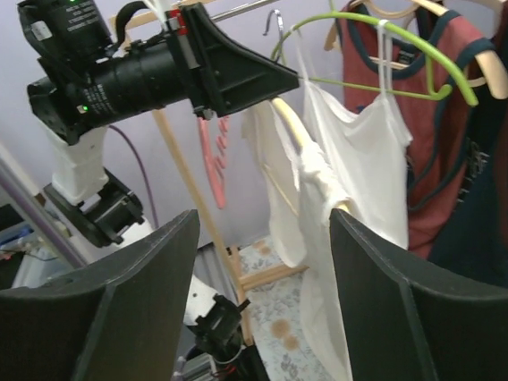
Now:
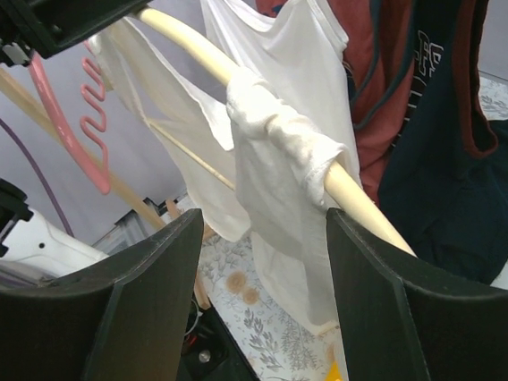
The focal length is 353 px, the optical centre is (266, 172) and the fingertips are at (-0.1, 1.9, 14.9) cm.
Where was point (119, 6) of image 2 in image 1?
[263, 95]
